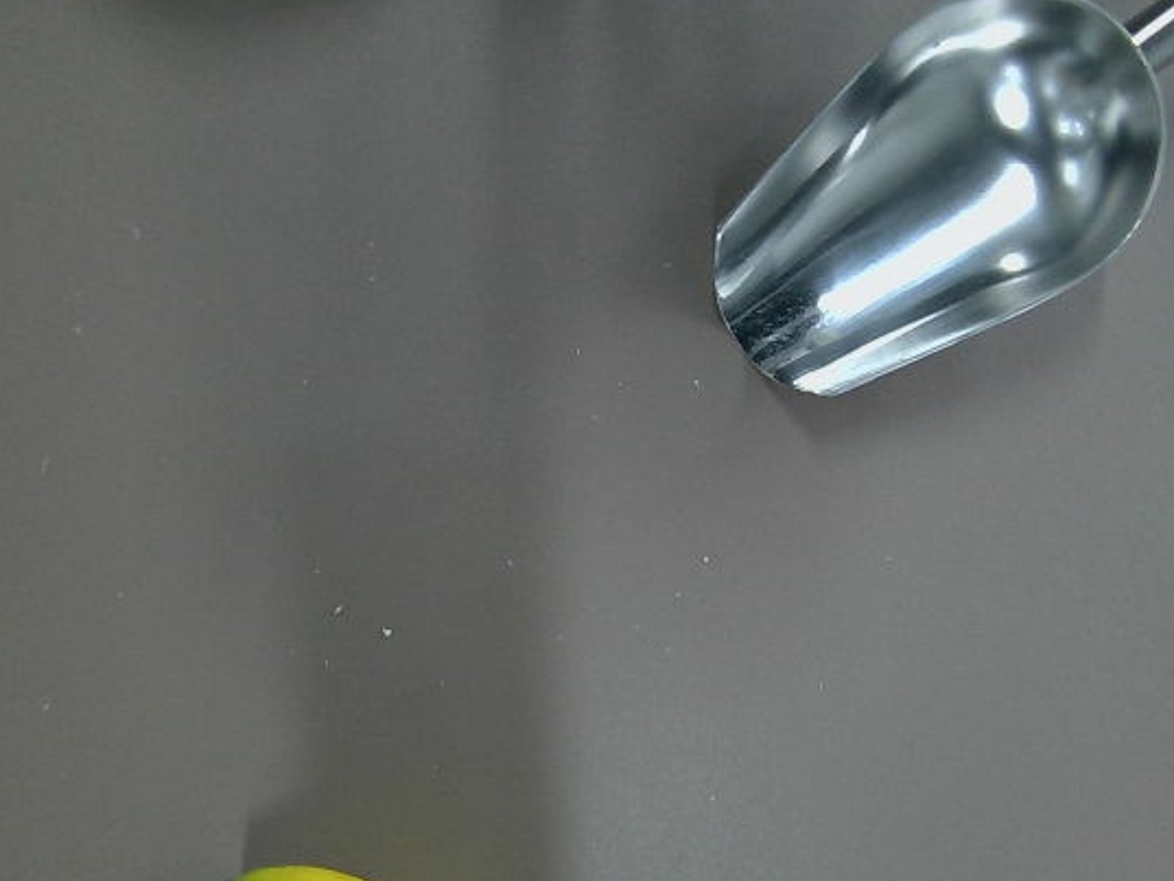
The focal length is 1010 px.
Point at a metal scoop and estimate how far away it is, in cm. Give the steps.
Pixel: (938, 193)
Opposite edges: (883, 52), (1092, 270)
Span in the image = √((1092 − 883)² + (270 − 52)²) = 302 px
True span ≈ 9.5 cm
Depth = focal length × true span / span in the image = 1010 × 9.5 / 302 = 31.8 cm
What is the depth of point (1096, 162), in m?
0.32
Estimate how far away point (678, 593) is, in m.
0.36
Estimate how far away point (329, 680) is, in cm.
36.7
